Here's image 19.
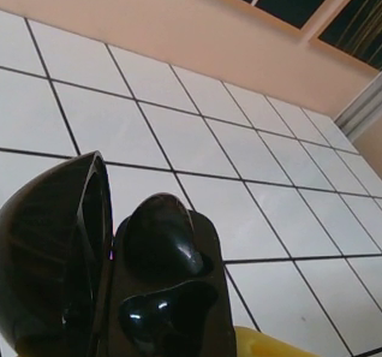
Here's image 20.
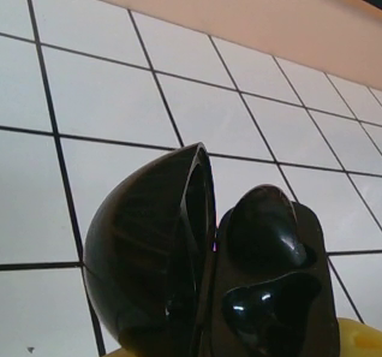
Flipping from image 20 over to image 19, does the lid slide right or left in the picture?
Left.
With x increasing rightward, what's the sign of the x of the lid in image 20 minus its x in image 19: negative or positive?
Positive.
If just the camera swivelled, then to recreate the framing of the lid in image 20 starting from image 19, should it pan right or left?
Left.
